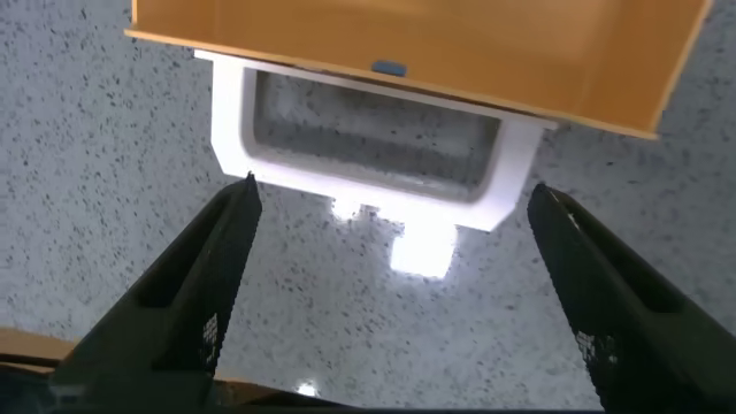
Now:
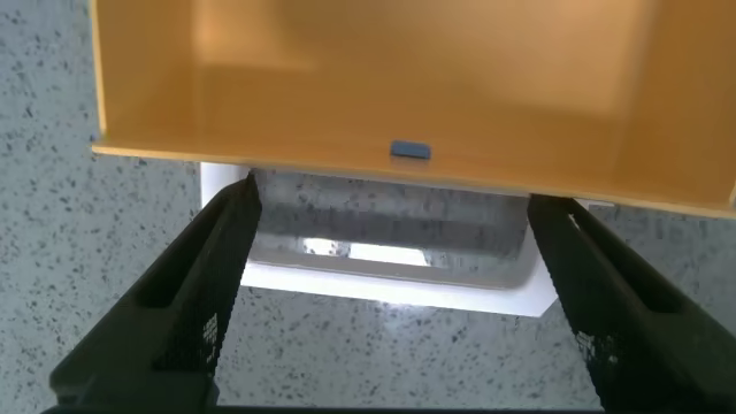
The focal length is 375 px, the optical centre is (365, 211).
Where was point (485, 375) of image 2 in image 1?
[467, 283]
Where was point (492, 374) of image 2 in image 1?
[473, 283]
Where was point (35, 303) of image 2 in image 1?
[84, 187]
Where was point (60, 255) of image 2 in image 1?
[105, 146]
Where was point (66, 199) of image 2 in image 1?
[111, 95]
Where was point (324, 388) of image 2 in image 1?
[322, 283]
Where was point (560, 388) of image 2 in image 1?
[535, 302]
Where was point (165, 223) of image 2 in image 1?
[192, 120]
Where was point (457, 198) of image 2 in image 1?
[449, 112]
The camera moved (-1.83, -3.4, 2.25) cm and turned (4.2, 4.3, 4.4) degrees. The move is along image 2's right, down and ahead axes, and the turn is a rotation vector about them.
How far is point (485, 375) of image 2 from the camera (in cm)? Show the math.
Same point in image 1: (467, 283)
Lens distortion: small
Corrected for the turn = (467, 283) rotated by (-4.2, -4.3, -4.4) degrees = (445, 303)
Shift in y = 303 - 375 = -72 px
Pixels from centre = 303 - 211 = 92 px
Depth = (focal length * move down - pixels from centre * move ahead) / shift = (375 * (-3.4) - 92 * 2.25) / (-72) = (-1275 - 207) / (-72) = -1482 / (-72) = 20.6 cm
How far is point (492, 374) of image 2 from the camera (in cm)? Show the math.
Same point in image 1: (473, 283)
Lens distortion: small
Corrected for the turn = (473, 283) rotated by (-4.2, -4.3, -4.4) degrees = (451, 303)
Shift in y = 303 - 374 = -71 px
Pixels from centre = 303 - 211 = 92 px
Depth = (focal length * move down - pixels from centre * move ahead) / shift = (375 * (-3.4) - 92 * 2.25) / (-71) = (-1275 - 207) / (-71) = -1482 / (-71) = 20.9 cm
